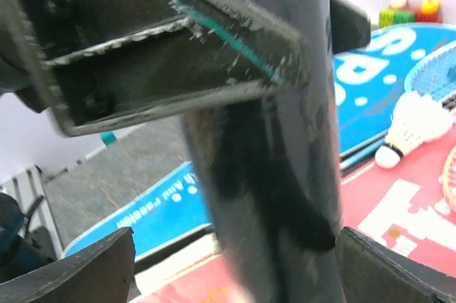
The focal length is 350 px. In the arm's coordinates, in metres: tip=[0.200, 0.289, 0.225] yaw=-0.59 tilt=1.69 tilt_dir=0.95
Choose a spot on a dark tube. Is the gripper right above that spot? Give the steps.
Dark tube: at (262, 141)
Where the gripper would land: (235, 233)
Error right in the picture ≈ 0.023 m
Error up in the picture ≈ 0.000 m
Picture right, in the arm's axes = (cos(yaw), sin(yaw)) = (cos(-0.59), sin(-0.59)) = (0.831, -0.556)
Picture up, in the arm's axes = (-sin(yaw), cos(yaw)) = (0.556, 0.831)
Move = error right × picture right + error up × picture up = 0.023 × (0.831, -0.556) + 0.000 × (0.556, 0.831) = (0.019, -0.013) m
Goal = tip + move = (0.200, 0.289) + (0.019, -0.013) = (0.219, 0.276) m
Length of the move = √(0.019² + (-0.013)²) = 0.023 m
Lined up (within 0.02 m)? 0.023 ≥ 0.02, so no
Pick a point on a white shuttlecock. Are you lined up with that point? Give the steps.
White shuttlecock: at (422, 120)
Where the gripper would land: (235, 233)
Error right in the picture ≈ 0.171 m
Error up in the picture ≈ 0.233 m
Picture right, in the arm's axes = (cos(yaw), sin(yaw)) = (cos(-0.59), sin(-0.59)) = (0.831, -0.556)
Picture up, in the arm's axes = (-sin(yaw), cos(yaw)) = (0.556, 0.831)
Move = error right × picture right + error up × picture up = 0.171 × (0.831, -0.556) + 0.233 × (0.556, 0.831) = (0.272, 0.099) m
Goal = tip + move = (0.200, 0.289) + (0.272, 0.099) = (0.472, 0.388) m
Length of the move = √(0.272² + 0.099²) = 0.289 m
Lined up (within 0.02 m)? 0.289 ≥ 0.02, so no
